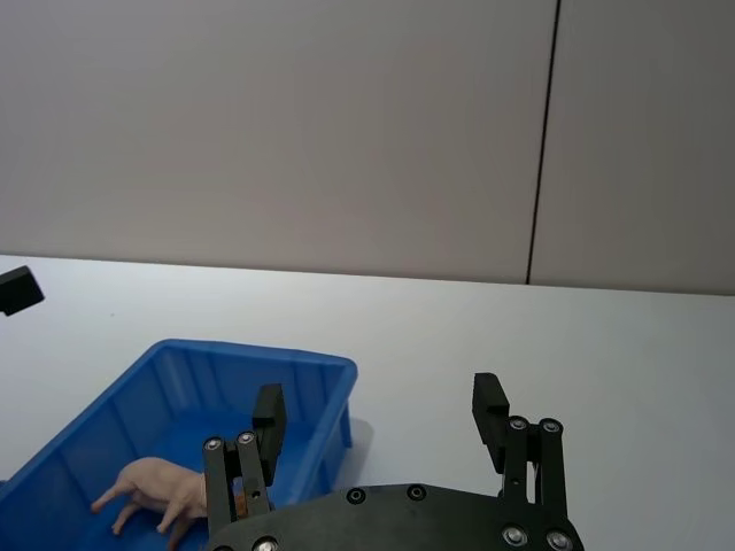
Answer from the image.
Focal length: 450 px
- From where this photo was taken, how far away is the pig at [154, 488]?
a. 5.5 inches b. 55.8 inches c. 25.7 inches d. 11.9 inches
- d.
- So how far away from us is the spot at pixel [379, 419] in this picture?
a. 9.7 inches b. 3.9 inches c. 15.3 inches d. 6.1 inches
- c.
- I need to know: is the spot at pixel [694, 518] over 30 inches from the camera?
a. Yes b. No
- b.
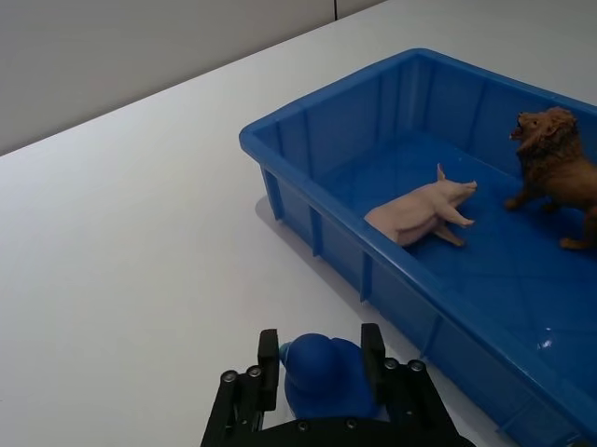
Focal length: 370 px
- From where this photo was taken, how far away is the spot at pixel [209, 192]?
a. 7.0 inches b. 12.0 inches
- b.
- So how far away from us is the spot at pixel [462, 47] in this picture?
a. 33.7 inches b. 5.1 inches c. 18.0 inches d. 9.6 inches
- c.
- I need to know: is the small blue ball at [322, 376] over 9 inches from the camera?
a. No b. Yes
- a.
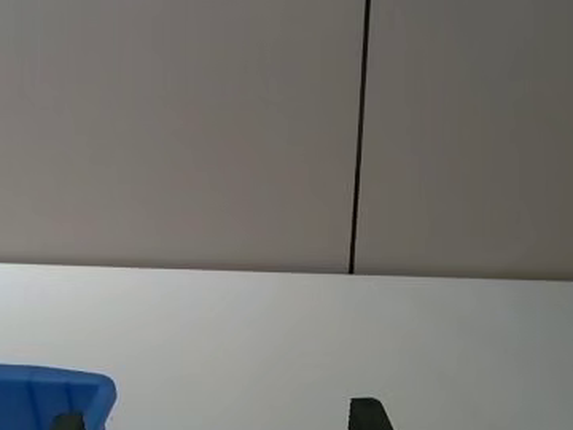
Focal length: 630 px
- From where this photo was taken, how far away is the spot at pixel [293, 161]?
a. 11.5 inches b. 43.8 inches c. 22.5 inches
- c.
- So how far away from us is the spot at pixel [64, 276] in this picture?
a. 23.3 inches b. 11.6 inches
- a.
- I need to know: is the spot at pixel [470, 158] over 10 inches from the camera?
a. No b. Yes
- b.
